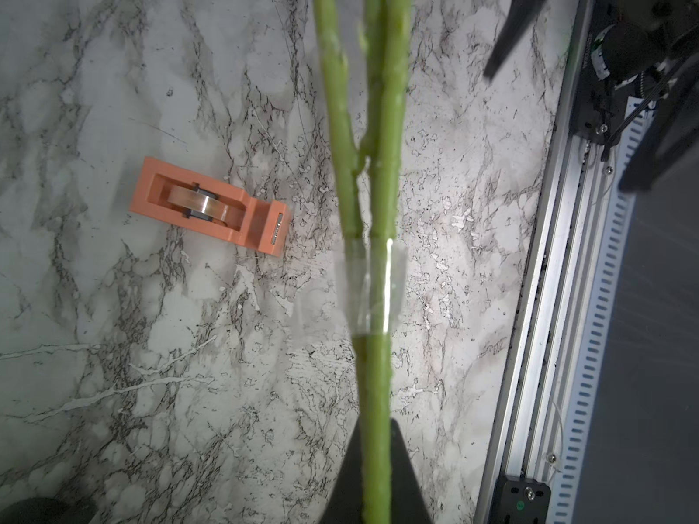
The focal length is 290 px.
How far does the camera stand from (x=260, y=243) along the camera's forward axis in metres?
0.25

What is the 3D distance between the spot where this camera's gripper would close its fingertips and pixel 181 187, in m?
0.22

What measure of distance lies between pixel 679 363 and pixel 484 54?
1.552 ft

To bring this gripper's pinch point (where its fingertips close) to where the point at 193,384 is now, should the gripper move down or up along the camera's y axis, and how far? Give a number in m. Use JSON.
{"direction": "down", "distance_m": 0.059}

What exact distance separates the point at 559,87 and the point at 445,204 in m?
0.21

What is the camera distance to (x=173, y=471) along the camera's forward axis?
28.7cm

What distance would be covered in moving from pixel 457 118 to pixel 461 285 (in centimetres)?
18.1

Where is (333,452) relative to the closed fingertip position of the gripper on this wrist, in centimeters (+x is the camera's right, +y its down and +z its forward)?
(-2.2, 13.6, 21.5)

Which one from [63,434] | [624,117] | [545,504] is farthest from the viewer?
[624,117]

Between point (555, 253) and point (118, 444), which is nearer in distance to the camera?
point (118, 444)

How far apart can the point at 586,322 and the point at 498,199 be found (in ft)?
0.62

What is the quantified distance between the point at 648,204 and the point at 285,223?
47.7 centimetres

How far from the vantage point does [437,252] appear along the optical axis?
0.33 meters

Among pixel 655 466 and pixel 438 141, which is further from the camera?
pixel 655 466

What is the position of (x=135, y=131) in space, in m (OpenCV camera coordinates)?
(-0.198, -0.114, 0.289)

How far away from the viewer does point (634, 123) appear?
0.37 m

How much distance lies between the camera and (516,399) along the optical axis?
342mm

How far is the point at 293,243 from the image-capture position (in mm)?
307

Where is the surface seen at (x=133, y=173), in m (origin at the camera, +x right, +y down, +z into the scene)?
(-0.200, -0.077, 0.288)

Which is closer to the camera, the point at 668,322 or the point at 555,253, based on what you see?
the point at 555,253

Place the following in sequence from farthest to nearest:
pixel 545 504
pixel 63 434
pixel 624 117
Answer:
pixel 624 117, pixel 545 504, pixel 63 434

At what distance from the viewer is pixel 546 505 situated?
332 millimetres

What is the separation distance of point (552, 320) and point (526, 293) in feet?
0.16

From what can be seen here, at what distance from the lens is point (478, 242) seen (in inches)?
13.22

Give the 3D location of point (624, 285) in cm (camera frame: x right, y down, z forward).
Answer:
(36.6, 2.9, 36.5)

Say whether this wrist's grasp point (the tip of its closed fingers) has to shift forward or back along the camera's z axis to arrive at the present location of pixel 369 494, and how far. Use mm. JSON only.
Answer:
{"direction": "back", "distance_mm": 35}

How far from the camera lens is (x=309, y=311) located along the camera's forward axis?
12.13 inches
